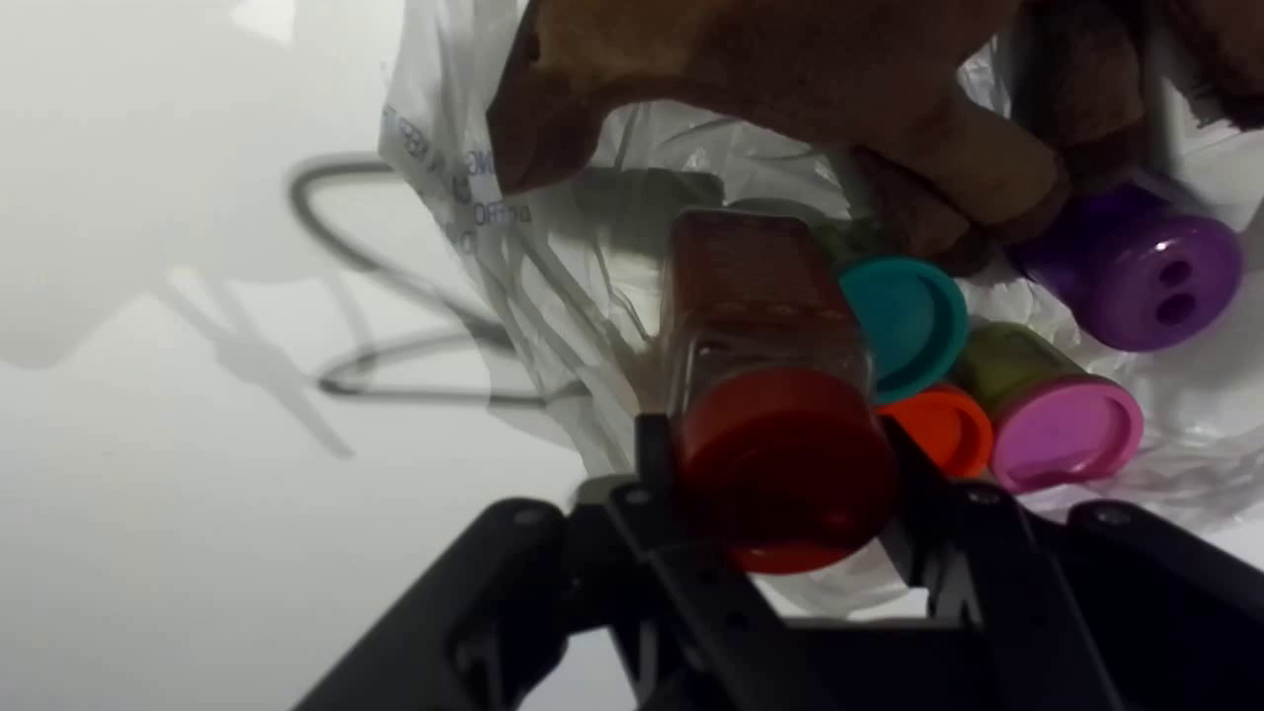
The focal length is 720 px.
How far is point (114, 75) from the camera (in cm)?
22.8
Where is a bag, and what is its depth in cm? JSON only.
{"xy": [559, 245], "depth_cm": 23.4}
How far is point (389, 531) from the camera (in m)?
0.337
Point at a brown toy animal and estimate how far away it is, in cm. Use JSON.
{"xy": [831, 70], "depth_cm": 17.5}
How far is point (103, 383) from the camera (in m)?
0.290
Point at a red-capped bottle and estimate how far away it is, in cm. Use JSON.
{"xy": [787, 460], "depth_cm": 13.3}
